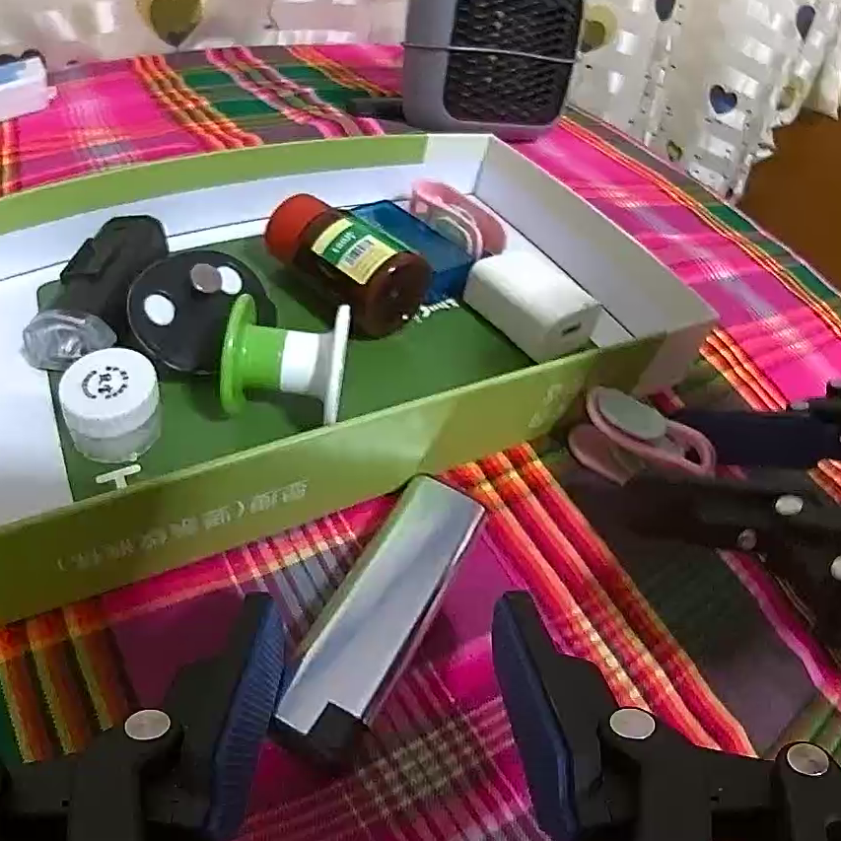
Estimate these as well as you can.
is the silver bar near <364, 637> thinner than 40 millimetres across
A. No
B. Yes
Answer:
B.
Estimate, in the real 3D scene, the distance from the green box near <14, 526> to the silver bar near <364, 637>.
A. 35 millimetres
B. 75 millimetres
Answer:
B.
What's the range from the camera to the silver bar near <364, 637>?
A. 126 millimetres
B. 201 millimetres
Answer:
A.
